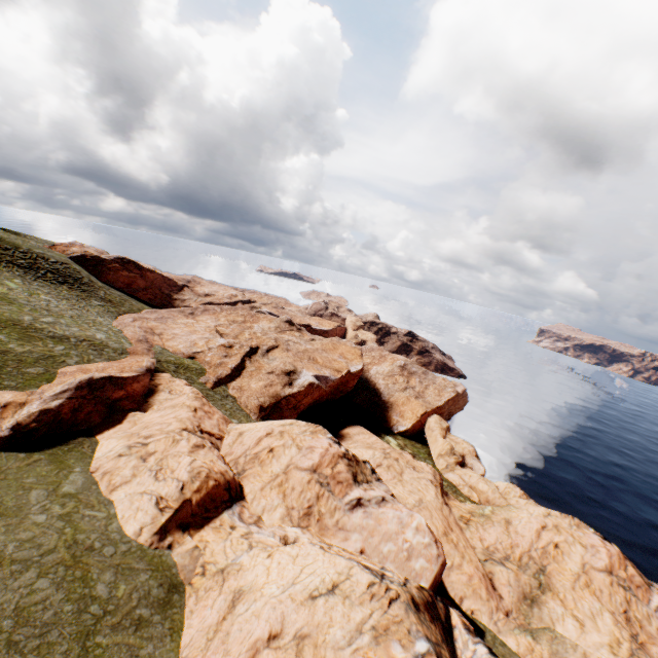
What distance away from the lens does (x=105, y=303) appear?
50781mm

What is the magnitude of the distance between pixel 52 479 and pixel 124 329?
29895mm

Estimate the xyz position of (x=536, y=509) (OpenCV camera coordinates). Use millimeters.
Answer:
(20111, 17516, 31938)

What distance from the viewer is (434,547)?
21.3 meters

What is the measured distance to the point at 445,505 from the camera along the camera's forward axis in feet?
104

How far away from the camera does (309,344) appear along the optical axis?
197 ft

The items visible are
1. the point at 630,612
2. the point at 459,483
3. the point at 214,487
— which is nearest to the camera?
the point at 214,487

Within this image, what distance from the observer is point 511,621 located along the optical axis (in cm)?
2255

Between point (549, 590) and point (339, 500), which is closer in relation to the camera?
point (339, 500)

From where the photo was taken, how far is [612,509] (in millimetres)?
50844

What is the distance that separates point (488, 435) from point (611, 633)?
148 feet

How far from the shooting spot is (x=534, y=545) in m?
28.2

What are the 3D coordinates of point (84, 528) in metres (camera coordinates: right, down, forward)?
(-11.61, 9.51, 15.65)

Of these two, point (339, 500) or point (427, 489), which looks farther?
point (427, 489)

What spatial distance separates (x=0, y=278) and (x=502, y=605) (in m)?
61.8

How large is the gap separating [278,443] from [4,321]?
93.9 ft

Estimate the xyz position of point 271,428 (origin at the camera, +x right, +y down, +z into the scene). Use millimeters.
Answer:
(-4677, 8133, 26969)

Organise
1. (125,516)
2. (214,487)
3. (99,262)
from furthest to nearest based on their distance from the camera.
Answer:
1. (99,262)
2. (214,487)
3. (125,516)

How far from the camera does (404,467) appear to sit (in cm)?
3547

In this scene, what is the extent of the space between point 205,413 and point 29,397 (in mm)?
11718

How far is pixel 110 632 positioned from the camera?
12211 millimetres

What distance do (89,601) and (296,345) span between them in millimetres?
44890

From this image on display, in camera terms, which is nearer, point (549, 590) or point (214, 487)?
point (214, 487)
